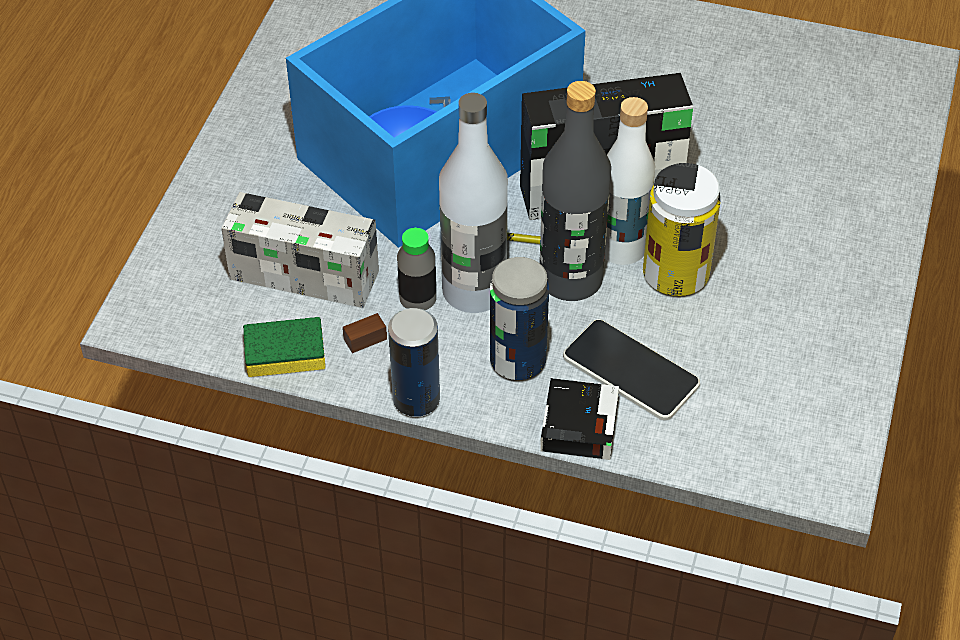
What's the range from the camera to the sponge at (284,346) (metres)? A rough figure will do. 2.0
Is the block at (364,333) in excess of 1 metre from the lens? True or false? true
Find the depth of point (62,495). Report lengths in metres. A rough figure will do. 1.6
Can you tell how far the box at (579,419) is from the camera (metres)? A rough figure will do. 2.0
Under 4 metres from the camera, the bottle at (416,270)? True or false? true
the depth at point (518,23) (metres)? A rough figure will do. 2.2
the depth at point (693,329) (metres)? A rough figure will do. 2.1
Depth of point (323,58) from the viewer (metres)? A rough figure will do. 2.1
